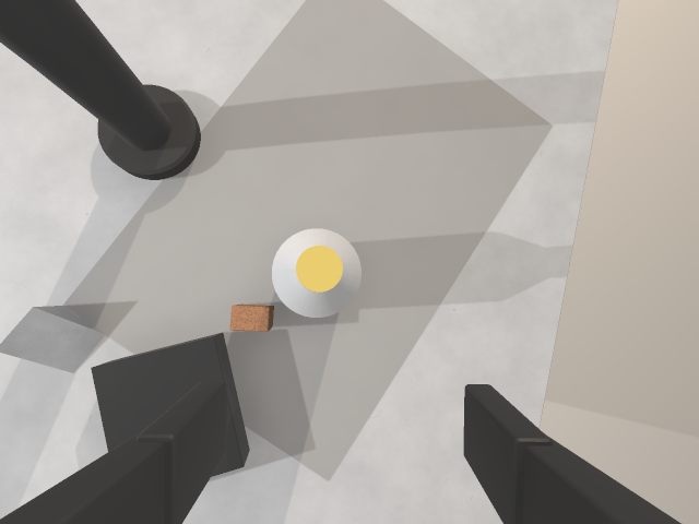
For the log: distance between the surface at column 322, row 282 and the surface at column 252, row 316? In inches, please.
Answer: 4.5in
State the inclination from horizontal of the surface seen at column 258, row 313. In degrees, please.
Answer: 1°
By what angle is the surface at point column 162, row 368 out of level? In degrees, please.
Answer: 0°
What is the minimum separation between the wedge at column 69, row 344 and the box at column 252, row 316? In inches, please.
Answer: 4.9in
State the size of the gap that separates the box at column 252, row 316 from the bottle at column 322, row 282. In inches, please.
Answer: 0.6in
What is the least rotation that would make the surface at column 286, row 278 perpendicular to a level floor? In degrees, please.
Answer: 36°
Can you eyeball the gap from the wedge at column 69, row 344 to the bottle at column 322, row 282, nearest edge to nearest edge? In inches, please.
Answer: 6.7in
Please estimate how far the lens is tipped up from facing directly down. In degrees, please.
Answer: 8°
